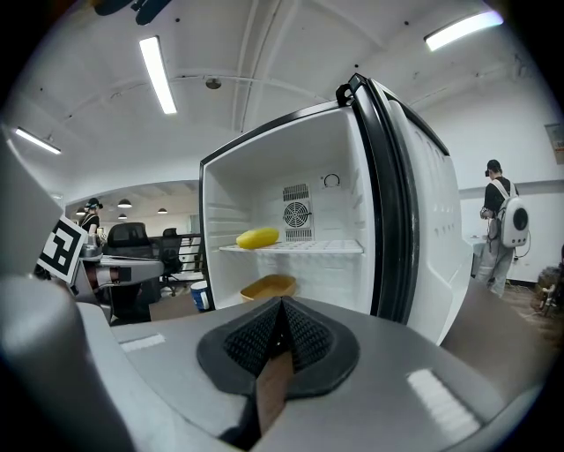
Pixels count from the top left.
Q1. Could you work out the distance between point (274, 192) and point (237, 132) (centimeters)? A rough figure will do. Leave out the unit.
A1. 344

Q2. between point (284, 220) and point (359, 141) which is further from camera
A2. point (284, 220)

Q3. So how far away from us is point (274, 192) in this picture (centimeters)? A rough figure will do. Leave out the unit.
A3. 48

Q4. Estimate depth: point (237, 132). Measure in centimeters. A rough figure will do. Leave out the unit.
A4. 286

Q5. Quick one: depth of point (248, 275) (centimeters)? A rough figure will do. Leave out the unit.
A5. 47

Q6. How far apart, point to point, are point (357, 139) and point (248, 275) (centimeters)? A rough figure will do. Leave out the unit.
A6. 49

